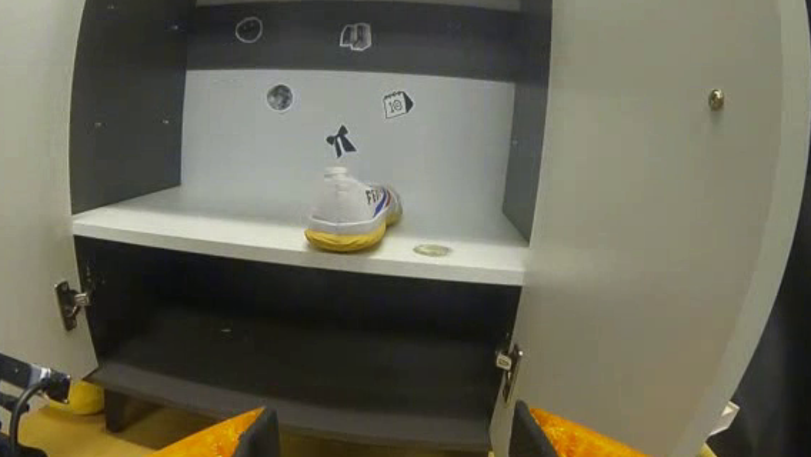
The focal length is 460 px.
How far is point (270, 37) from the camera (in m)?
0.59
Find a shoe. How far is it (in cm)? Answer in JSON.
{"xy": [357, 209], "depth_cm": 37.7}
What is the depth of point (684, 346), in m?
0.14
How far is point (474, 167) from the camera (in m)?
0.62
